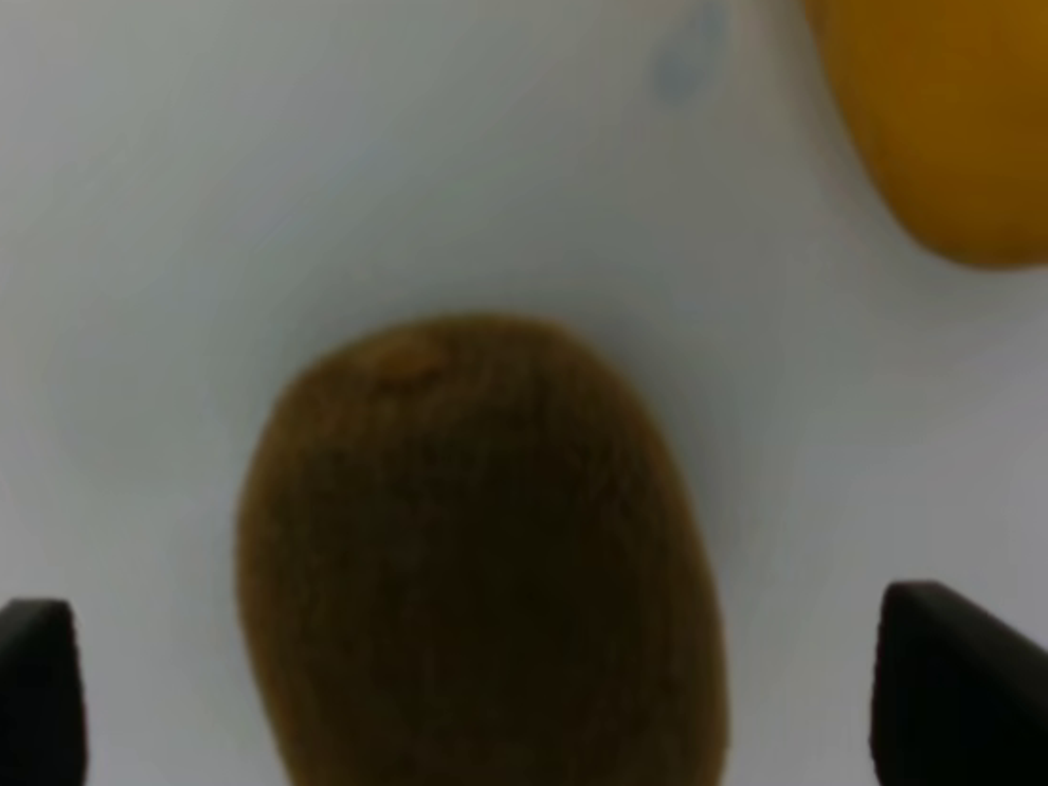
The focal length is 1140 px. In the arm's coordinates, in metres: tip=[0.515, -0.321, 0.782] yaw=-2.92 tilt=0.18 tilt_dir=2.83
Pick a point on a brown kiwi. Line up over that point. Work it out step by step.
Brown kiwi: pixel (499, 463)
Spot straight below the gripper: (441, 491)
Offset right in the picture ≈ 0.008 m
Offset up in the picture ≈ 0.002 m
Picture right, in the arm's axes = (cos(yaw), sin(yaw)) = (cos(-2.92), sin(-2.92)) = (-0.976, -0.220)
Picture up, in the arm's axes = (-sin(yaw), cos(yaw)) = (0.220, -0.976)
Move = offset right · picture right + offset up · picture up = 0.008 · (-0.976, -0.220) + 0.002 · (0.220, -0.976) = (-0.007, -0.004) m
Target = tip + move = (0.515, -0.321) + (-0.007, -0.004) = (0.508, -0.325) m
Distance to move = √((-0.007)² + (-0.004)²) = 0.008 m
Lined up before moving (within 0.02 m)? 0.008 < 0.02, so yes
